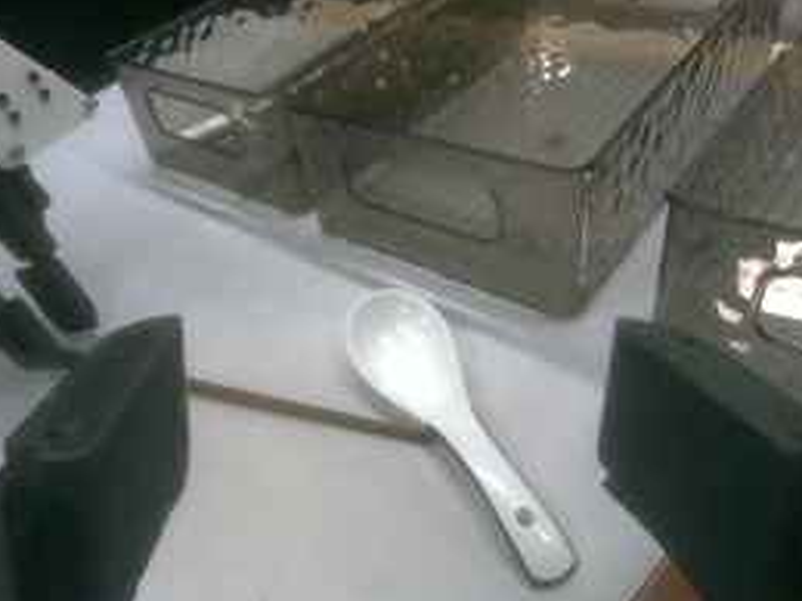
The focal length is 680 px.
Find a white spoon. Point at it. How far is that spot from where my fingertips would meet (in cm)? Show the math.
Where the fingertips would meet: at (386, 352), depth ≈ 11.2 cm
White spoon: at (401, 342), depth ≈ 28.5 cm
Ahead = object depth − fingertip depth = 28.5 − 11.2 = 17.3 cm
Right of the fingertips ≈ 2.0 cm
Down from the fingertips ≈ 0.6 cm
Total distance = √(ahead² + right² + down²) = √(17.3² + 2.0² + 0.6²) = 17.4 cm
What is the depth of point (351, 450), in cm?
26.5
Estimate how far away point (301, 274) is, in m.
0.35
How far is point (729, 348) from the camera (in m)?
0.24
